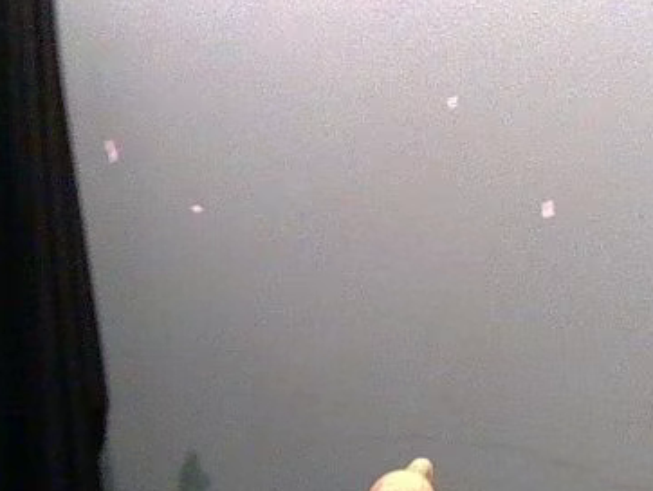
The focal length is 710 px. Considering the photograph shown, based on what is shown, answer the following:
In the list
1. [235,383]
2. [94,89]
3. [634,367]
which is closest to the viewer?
[634,367]

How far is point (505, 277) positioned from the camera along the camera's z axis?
1.720 feet

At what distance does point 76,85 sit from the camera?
100.0 cm

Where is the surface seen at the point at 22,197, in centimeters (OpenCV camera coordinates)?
(-41.0, -6.3, 98.8)

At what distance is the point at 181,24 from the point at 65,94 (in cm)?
29.4

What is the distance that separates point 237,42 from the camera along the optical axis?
2.437ft

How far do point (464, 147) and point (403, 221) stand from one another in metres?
0.084

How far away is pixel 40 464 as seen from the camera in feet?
3.173

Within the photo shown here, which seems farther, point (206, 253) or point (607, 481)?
point (206, 253)

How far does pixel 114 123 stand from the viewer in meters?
0.935

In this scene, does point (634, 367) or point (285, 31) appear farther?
point (285, 31)

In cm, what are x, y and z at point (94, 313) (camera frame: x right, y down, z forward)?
(-32.2, 9.6, 100.5)

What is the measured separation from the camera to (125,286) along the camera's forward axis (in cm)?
94.3

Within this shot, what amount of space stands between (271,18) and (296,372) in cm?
34.4

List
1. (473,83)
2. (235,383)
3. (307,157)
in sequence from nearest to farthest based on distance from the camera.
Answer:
1. (473,83)
2. (307,157)
3. (235,383)

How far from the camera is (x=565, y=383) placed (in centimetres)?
49.3

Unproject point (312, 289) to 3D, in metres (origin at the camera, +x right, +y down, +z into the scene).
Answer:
(-0.012, 0.043, 0.679)

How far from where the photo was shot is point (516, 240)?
51.6 centimetres

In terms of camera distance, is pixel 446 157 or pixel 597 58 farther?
pixel 446 157

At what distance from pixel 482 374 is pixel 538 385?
0.159ft

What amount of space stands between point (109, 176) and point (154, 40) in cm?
19.6

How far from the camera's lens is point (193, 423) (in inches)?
33.34

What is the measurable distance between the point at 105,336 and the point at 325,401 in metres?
0.443
